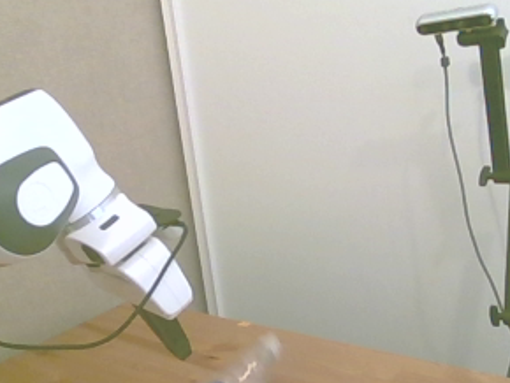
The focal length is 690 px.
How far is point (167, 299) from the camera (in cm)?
67.4
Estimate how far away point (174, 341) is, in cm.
78.4
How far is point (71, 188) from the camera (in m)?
0.640
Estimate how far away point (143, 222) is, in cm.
67.0
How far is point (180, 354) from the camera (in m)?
0.793
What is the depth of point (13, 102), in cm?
64.0
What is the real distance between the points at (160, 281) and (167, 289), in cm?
1.0
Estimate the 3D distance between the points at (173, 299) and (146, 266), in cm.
4.3
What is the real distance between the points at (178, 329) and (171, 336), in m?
0.011
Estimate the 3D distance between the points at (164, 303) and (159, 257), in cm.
4.5
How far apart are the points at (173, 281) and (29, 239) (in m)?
0.148
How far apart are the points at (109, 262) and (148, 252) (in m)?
0.039
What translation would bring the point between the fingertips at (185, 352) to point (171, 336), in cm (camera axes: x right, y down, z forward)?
-1.4, -2.3, -2.8
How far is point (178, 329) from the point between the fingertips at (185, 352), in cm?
3.9
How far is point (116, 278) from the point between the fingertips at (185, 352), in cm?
13.4
